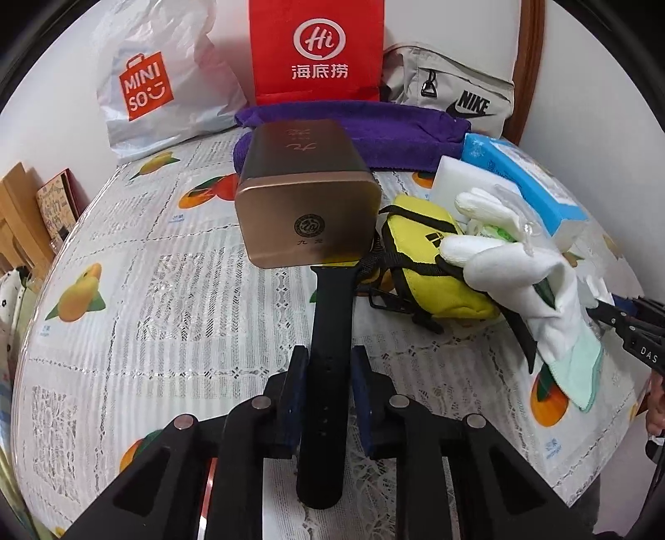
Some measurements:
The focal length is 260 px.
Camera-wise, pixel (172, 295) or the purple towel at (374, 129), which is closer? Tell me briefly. Of pixel (172, 295) and the purple towel at (374, 129), the shallower in depth is pixel (172, 295).
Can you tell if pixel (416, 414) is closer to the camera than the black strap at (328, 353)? Yes
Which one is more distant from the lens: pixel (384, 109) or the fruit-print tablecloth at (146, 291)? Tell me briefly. Comparing the fruit-print tablecloth at (146, 291) and pixel (384, 109), the more distant object is pixel (384, 109).
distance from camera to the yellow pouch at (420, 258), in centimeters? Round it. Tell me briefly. The depth of the yellow pouch at (420, 258) is 14 centimeters.
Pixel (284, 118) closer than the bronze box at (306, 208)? No
